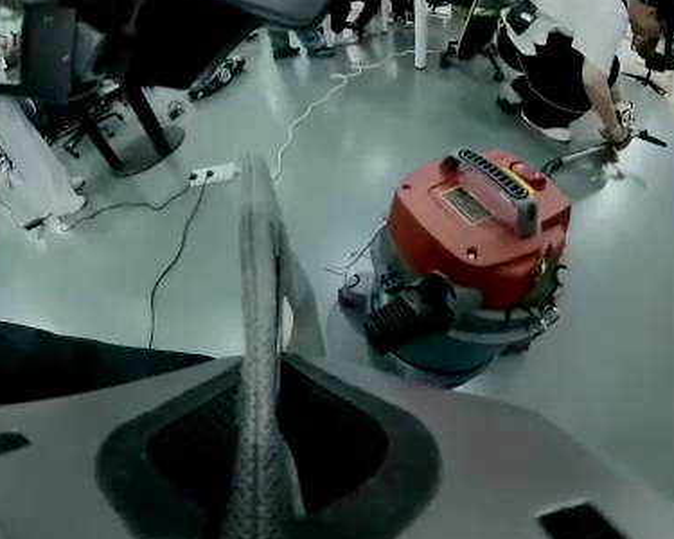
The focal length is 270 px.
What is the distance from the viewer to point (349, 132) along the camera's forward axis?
1.219m

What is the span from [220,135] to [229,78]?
103.8 cm

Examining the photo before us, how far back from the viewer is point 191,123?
59.55 inches

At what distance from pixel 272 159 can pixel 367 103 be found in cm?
66.9

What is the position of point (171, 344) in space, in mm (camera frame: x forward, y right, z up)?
(721, -483, -243)

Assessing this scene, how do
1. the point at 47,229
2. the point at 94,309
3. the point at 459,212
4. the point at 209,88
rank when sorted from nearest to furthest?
1. the point at 459,212
2. the point at 94,309
3. the point at 47,229
4. the point at 209,88

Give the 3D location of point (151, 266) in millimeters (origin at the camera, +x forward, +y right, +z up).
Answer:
(873, -687, -10)

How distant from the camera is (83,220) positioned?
1.065 metres

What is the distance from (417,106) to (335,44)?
5.394 ft

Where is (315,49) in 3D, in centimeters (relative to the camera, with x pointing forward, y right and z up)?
(194.7, -10.0, 193.5)

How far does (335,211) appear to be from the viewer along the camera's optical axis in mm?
952

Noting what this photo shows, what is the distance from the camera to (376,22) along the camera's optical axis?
2.197 m

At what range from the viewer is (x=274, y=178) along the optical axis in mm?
1075

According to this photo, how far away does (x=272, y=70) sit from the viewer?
6.208ft

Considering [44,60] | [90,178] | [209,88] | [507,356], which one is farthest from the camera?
[209,88]

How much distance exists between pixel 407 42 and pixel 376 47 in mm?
305

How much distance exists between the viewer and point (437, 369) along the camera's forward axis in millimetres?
526

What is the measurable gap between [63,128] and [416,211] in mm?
4394

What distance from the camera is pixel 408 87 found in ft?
4.730

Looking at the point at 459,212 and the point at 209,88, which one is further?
the point at 209,88

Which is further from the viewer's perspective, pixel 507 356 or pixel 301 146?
pixel 301 146

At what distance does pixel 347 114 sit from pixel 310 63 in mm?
1086

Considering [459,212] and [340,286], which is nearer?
[459,212]
